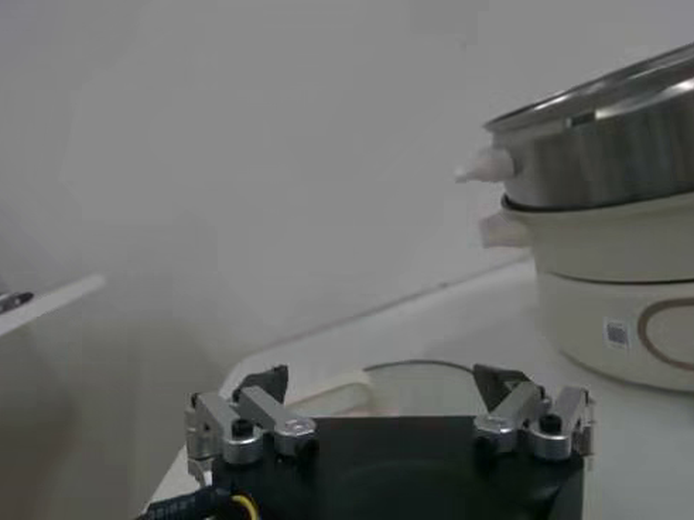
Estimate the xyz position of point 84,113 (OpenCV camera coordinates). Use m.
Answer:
(-0.382, -0.212, 0.681)

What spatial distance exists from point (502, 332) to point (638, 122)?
295 mm

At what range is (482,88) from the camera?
2.118 ft

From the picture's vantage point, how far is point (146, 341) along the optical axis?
29.90 inches

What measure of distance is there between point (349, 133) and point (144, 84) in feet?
0.986

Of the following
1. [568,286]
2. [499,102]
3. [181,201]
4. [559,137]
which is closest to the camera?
[559,137]

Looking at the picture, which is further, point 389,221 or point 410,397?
point 389,221

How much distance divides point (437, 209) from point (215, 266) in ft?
1.151

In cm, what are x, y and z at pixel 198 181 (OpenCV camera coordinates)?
(-22.0, -11.6, 69.6)

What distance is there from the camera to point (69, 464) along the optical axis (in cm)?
81.9

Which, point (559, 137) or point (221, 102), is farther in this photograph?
point (221, 102)

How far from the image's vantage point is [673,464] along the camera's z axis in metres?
0.270

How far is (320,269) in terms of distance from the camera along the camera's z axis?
71.9cm

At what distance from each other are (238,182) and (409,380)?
0.393m

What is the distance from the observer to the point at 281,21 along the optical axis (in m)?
0.639

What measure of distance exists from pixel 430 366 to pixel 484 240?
15.4 cm

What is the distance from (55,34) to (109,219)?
0.869ft

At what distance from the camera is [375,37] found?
63.8cm

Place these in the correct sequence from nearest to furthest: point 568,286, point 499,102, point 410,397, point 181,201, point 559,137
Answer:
1. point 559,137
2. point 568,286
3. point 410,397
4. point 499,102
5. point 181,201

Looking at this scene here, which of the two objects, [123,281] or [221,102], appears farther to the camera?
[123,281]

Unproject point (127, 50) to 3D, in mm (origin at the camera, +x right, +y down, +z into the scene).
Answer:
(-308, -294, 658)

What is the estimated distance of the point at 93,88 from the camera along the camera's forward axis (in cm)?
67.2

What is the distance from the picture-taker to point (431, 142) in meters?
0.667
